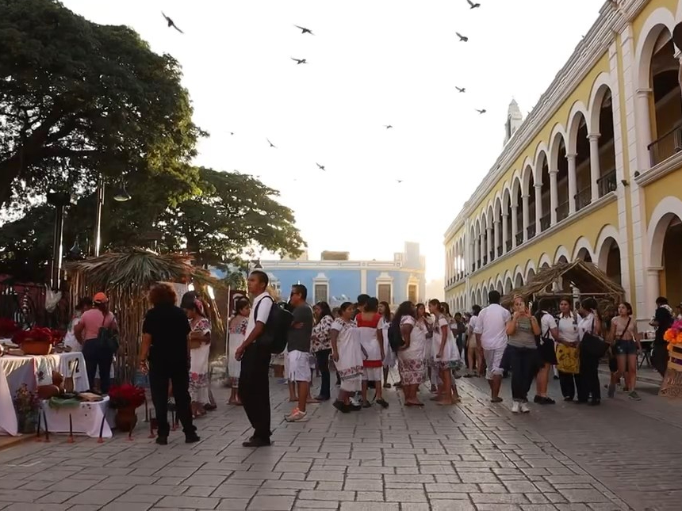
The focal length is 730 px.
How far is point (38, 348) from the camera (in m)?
8.00
